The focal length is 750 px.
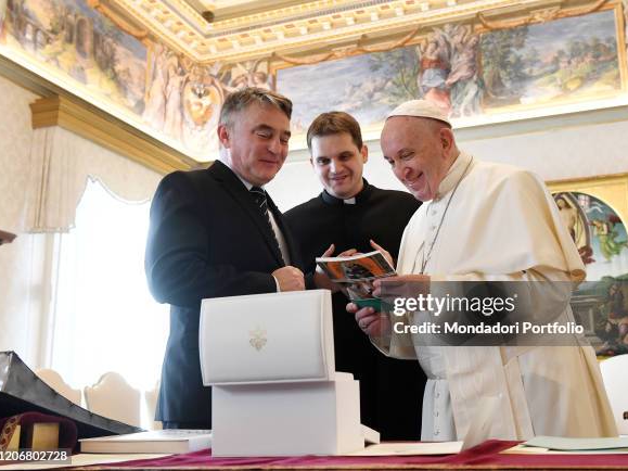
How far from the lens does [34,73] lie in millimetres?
8475

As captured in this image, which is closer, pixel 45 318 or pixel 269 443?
pixel 269 443

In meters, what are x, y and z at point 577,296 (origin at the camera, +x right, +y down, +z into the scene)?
(3.25, 0.76, 9.25)

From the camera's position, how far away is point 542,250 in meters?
2.90

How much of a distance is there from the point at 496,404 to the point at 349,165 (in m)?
1.71

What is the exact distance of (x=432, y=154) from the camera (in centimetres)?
333

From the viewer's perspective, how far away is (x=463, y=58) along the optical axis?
1050cm

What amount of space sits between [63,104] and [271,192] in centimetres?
349

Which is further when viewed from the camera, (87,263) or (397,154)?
(87,263)

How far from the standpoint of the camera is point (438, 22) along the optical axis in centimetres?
1074

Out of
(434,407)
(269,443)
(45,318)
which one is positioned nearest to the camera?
(269,443)

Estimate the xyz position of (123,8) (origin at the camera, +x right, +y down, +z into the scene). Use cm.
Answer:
(-260, -309, 1027)

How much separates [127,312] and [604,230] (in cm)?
612

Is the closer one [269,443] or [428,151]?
[269,443]

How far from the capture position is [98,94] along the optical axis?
9.57 metres

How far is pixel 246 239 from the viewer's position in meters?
2.78

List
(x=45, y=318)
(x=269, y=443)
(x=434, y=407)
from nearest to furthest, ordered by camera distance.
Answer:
(x=269, y=443)
(x=434, y=407)
(x=45, y=318)

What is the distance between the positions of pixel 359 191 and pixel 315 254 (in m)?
0.43

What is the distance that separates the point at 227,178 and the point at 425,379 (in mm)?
1412

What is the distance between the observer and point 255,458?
162 centimetres

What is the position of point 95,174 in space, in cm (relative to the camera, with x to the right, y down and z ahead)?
(-270, -76, 935)

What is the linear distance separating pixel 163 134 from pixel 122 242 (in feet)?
6.31

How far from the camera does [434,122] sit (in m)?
3.33
